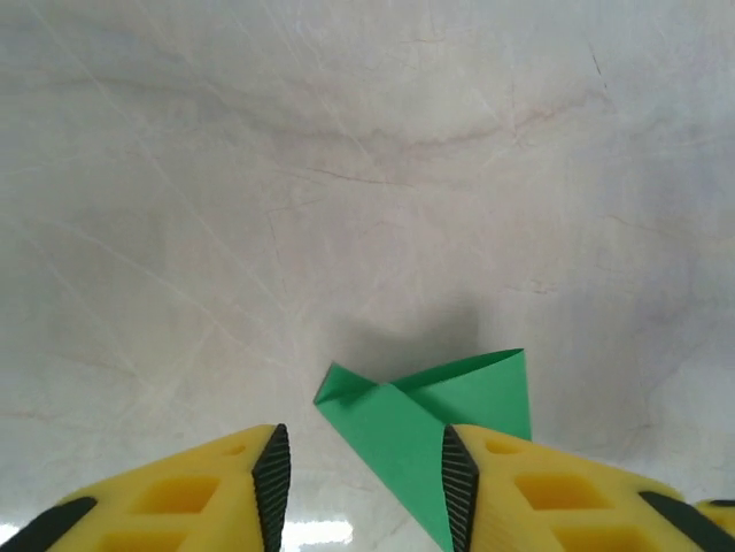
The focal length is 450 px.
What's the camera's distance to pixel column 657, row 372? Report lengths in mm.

about 262 mm

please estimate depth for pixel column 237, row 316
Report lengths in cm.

about 14.3 cm

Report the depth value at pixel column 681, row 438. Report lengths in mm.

about 280 mm

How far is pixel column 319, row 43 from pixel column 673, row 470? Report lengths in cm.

about 31.4 cm

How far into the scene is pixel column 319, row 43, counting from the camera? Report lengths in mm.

about 151 mm

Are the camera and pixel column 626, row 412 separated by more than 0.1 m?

yes

